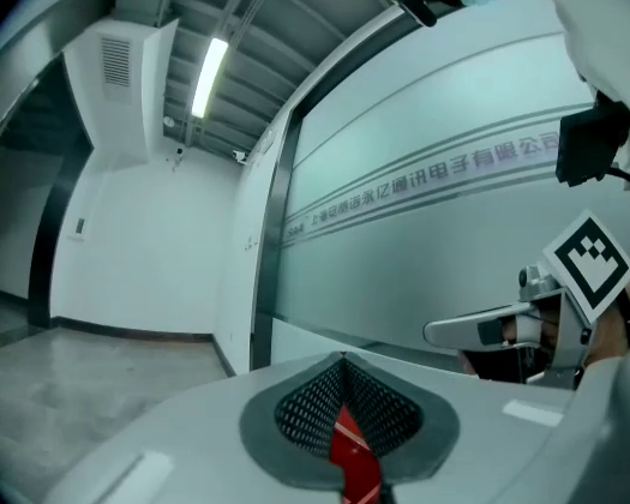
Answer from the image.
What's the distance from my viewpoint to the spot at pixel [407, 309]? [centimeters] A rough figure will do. 45 cm
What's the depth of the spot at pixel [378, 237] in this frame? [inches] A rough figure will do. 23 in
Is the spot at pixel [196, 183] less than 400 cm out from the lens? yes
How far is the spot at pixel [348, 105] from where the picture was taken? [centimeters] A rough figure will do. 90 cm
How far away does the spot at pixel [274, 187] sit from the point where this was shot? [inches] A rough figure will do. 48 in
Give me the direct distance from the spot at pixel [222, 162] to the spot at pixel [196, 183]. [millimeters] 596 mm
